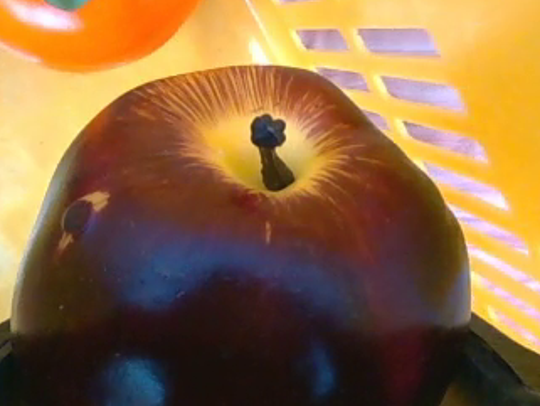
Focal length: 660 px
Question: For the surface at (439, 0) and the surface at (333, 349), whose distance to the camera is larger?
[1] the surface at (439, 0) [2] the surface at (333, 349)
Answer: [1] the surface at (439, 0)

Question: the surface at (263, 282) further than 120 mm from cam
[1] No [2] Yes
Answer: [1] No

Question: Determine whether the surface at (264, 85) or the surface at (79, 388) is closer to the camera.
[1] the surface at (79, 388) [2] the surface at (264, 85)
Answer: [1] the surface at (79, 388)

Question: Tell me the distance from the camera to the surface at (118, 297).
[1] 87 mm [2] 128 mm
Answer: [1] 87 mm

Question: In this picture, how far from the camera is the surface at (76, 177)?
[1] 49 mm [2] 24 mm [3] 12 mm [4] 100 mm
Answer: [4] 100 mm

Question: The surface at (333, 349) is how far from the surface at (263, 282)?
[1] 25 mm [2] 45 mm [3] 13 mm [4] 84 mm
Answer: [3] 13 mm

